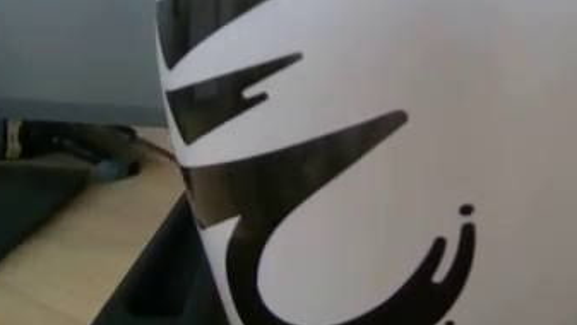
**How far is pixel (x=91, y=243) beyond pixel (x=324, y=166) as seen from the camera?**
42.7 cm

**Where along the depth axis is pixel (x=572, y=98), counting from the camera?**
5.7 cm

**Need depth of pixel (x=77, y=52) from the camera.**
44.6 cm

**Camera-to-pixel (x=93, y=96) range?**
44.9 cm

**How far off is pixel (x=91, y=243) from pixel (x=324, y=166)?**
46.2 cm

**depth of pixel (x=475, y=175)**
6.0 cm

